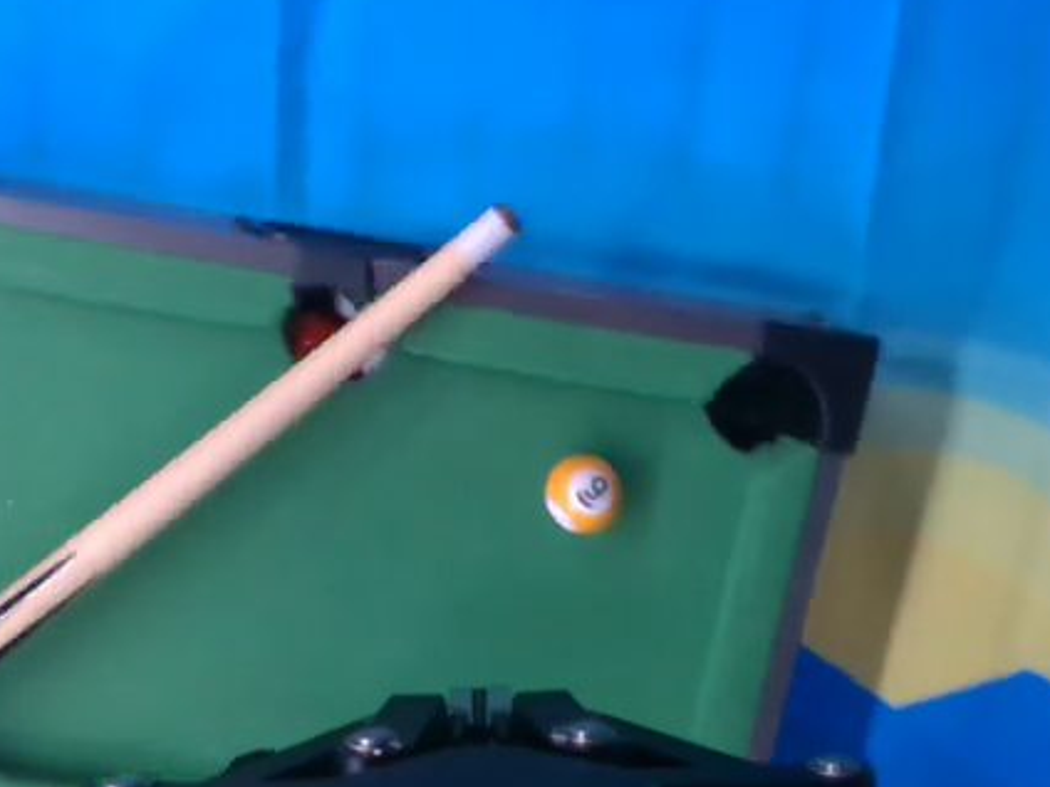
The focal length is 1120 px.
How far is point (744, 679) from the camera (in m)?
0.385
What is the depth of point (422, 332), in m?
0.358
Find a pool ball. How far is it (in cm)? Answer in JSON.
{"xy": [583, 483], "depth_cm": 36.1}
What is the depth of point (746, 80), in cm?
40.7
